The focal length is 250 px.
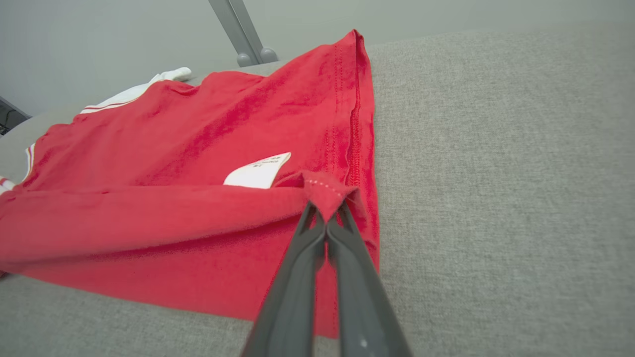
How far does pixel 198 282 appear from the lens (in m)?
0.149

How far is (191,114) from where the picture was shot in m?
0.253

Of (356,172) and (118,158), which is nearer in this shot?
(356,172)

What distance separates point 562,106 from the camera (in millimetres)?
163

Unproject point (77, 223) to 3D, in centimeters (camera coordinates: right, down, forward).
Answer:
(-18.2, 3.5, 17.9)

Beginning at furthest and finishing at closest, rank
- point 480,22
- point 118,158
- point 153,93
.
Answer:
point 480,22
point 153,93
point 118,158

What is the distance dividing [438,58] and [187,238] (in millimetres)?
255

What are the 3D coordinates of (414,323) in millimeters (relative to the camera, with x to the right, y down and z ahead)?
(46, 69, 115)

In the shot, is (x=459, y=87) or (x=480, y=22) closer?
(x=459, y=87)

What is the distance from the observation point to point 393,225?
142 mm

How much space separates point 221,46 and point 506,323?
2.405 feet

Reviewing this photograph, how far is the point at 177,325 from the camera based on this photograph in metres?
0.140

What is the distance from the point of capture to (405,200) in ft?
0.491

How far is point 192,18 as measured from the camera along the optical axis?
567 mm

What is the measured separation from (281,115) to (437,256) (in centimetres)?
16.4

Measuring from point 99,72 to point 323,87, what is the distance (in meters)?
0.876

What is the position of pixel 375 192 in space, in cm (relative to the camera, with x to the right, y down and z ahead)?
(3.6, 0.9, 15.1)

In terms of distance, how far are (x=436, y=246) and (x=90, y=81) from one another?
1074 millimetres

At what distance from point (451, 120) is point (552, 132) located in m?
0.061

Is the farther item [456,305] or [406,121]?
[406,121]

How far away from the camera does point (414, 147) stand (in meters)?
0.170

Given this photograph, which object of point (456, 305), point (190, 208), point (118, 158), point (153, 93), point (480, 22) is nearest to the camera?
point (456, 305)

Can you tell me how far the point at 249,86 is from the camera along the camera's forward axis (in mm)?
262
